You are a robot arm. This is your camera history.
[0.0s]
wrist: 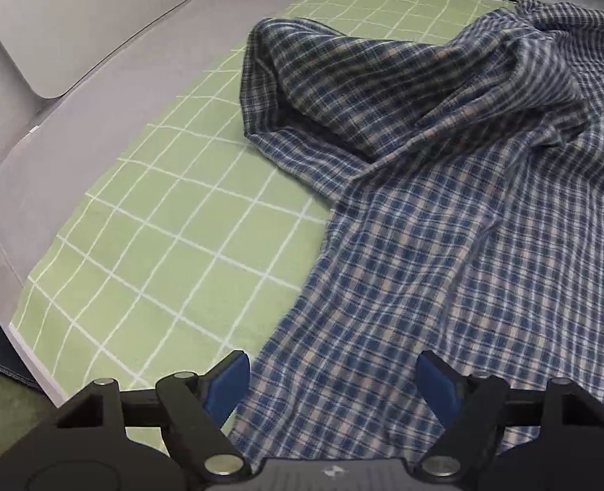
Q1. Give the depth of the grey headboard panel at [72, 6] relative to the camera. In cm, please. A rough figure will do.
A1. 41

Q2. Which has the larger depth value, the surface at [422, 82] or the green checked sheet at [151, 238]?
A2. green checked sheet at [151, 238]

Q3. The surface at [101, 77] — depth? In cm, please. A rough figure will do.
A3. 51

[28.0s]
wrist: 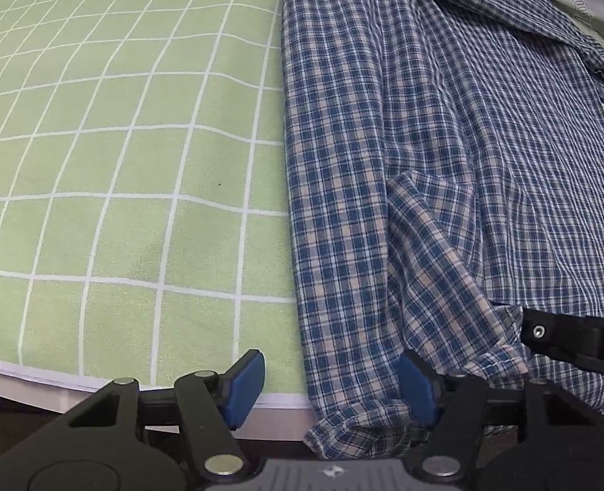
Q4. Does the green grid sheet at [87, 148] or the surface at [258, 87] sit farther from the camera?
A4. surface at [258, 87]

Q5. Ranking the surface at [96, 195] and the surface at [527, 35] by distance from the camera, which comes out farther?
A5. surface at [527, 35]

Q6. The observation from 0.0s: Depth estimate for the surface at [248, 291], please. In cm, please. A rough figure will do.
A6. 25

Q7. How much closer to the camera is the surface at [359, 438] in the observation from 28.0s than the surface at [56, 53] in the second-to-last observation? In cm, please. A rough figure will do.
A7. 28

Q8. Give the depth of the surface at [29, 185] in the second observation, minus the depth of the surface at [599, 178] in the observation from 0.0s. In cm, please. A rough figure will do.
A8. -4

